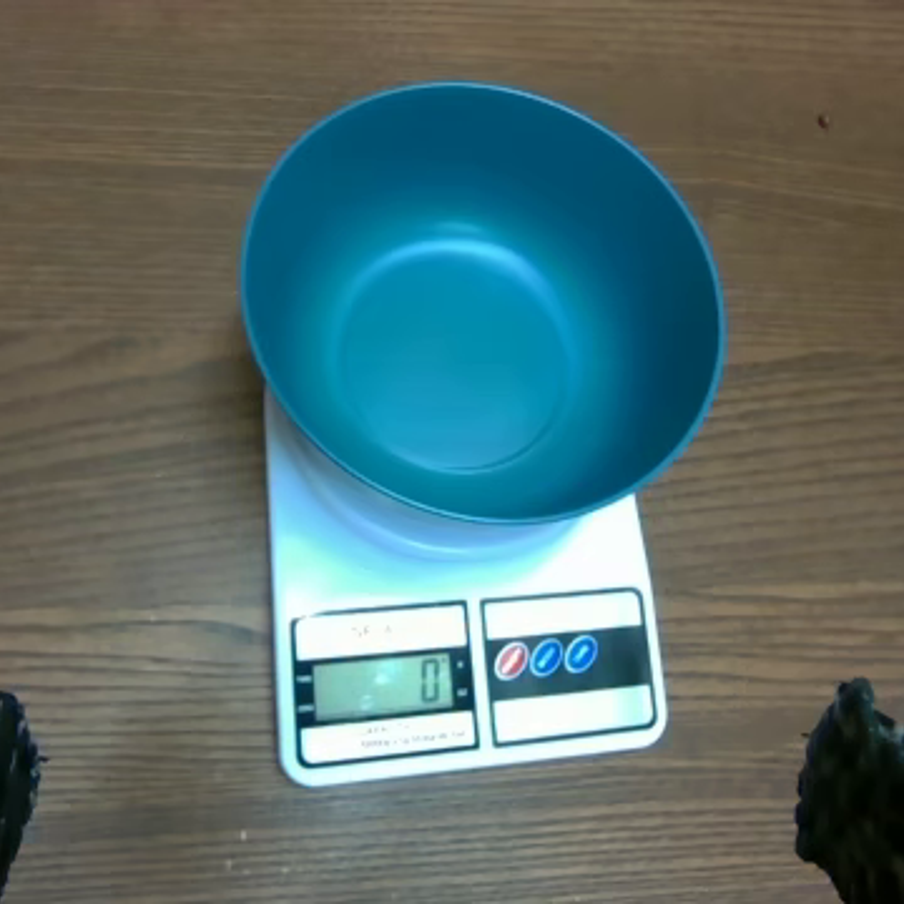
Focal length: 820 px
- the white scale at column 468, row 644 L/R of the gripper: right
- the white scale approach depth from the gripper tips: 179 millimeters
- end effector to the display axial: 165 millimeters
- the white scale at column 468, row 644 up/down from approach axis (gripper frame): down by 131 millimeters
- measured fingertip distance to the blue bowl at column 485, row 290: 266 millimeters
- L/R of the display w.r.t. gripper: left
